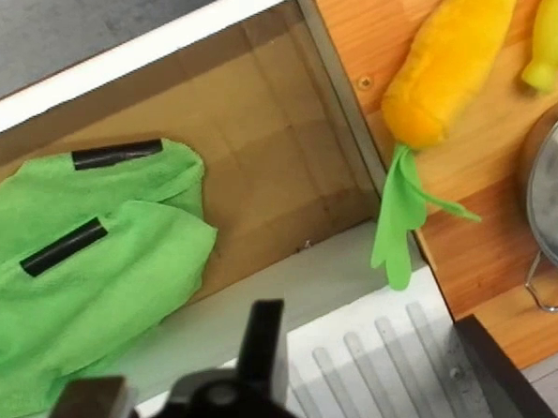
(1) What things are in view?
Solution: Green cloths in a drawer, a plush carrot, part of a yellow object, part of a round metal item, a wooden surface and a ridged white surface are in view.
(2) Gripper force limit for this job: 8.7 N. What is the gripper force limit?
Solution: The gripper force limit is 8.7 N.
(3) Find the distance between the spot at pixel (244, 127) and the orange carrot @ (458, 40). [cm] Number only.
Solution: 15.5
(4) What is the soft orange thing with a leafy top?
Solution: A plush carrot
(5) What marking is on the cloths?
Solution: Black strips
